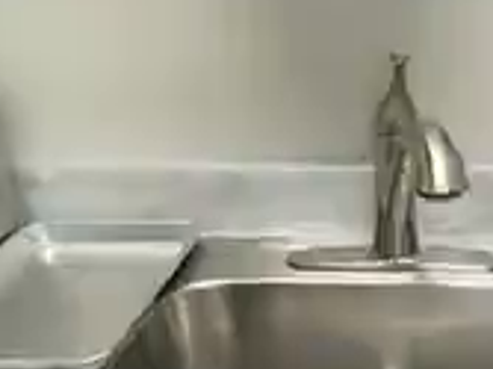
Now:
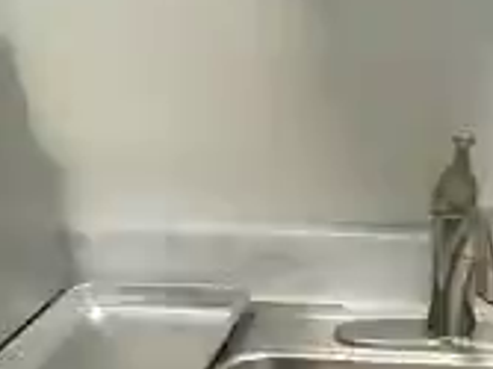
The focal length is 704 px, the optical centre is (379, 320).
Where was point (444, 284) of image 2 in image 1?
[387, 206]
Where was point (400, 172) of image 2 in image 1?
[343, 105]
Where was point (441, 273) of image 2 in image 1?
[383, 195]
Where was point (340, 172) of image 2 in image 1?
[286, 107]
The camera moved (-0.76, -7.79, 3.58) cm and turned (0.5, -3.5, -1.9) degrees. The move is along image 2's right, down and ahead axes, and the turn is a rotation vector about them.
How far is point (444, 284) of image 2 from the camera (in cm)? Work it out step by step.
Same point in image 1: (387, 206)
Lens distortion: small
Without the rotation = (387, 206) rotated by (-0.5, 3.5, 1.9) degrees = (434, 213)
Disparity in y = 213 − 284 = -71 px
Pixels from centre = 213 − 320 = -107 px
Depth = (focal length × move down − pixels from centre × move ahead) ÷ disparity = (704 × (-7.79) − (-107) × 3.58) ÷ (-71) = (-5484.16 − (-383.06)) ÷ (-71) = -5101.1 ÷ (-71) = 71.8 cm
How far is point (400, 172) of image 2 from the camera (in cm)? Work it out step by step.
Same point in image 1: (343, 105)
Lens distortion: small
Without the rotation = (343, 105) rotated by (-0.5, 3.5, 1.9) degrees = (393, 112)
Disparity in y = 112 − 172 = -60 px
Pixels from centre = 112 − 320 = -208 px
Depth = (focal length × move down − pixels from centre × move ahead) ÷ disparity = (704 × (-7.79) − (-208) × 3.58) ÷ (-60) = (-5484.16 − (-744.64)) ÷ (-60) = -4739.52 ÷ (-60) = 79.0 cm
